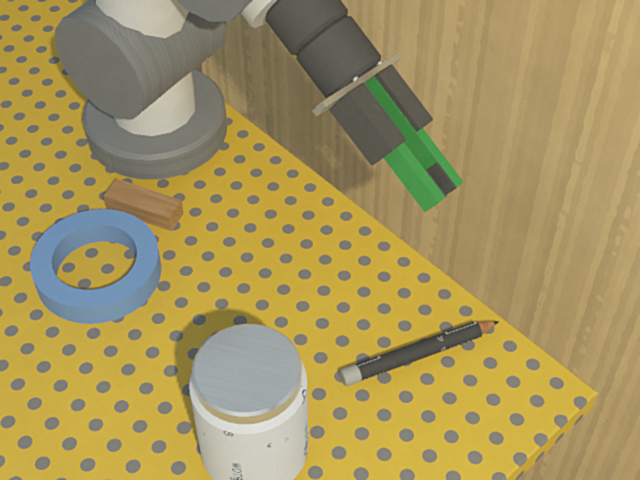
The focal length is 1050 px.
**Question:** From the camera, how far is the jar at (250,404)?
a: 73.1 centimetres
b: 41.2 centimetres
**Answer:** a

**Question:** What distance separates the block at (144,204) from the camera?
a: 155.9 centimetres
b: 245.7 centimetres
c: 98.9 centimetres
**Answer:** c

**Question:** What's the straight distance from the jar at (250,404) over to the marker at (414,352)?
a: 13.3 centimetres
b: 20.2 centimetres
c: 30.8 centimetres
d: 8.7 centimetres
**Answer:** b

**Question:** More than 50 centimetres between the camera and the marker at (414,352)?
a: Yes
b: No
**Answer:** a

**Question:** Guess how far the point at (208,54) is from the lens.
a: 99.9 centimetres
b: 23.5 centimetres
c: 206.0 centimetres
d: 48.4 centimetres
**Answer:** a

